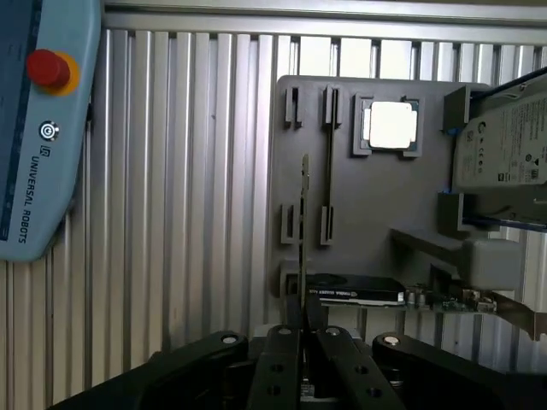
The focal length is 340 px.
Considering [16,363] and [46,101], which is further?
[16,363]

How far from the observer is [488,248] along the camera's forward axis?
191 mm

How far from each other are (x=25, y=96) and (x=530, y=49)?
18.69 inches

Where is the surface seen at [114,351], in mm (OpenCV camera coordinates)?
(-161, 145, 339)

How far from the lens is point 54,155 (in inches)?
11.48

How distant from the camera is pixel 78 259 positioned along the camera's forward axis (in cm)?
33.5

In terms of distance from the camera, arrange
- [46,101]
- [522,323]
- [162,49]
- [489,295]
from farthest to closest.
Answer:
[162,49], [46,101], [489,295], [522,323]

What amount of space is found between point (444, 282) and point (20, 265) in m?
0.415

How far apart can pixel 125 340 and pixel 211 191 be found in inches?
6.88

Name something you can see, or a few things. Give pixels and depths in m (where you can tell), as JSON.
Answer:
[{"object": "slatted aluminium table", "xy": [172, 171], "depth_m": 0.335}, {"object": "square silver processor", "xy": [392, 127], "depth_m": 0.309}, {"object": "silver hard drive", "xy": [504, 145], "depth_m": 0.250}, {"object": "grey holder", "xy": [367, 214], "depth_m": 0.326}, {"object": "blue-grey teach pendant", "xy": [43, 128], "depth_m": 0.289}, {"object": "ram", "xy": [305, 222]}]

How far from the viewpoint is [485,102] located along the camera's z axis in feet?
0.901

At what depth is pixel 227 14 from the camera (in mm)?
329

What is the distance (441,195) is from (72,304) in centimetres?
38.0

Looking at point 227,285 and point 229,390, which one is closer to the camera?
point 229,390

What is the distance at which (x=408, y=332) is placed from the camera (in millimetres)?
342

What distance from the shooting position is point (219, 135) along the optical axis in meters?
0.332

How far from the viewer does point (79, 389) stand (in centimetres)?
34.0

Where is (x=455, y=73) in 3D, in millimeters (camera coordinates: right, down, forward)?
(181, -134, 331)
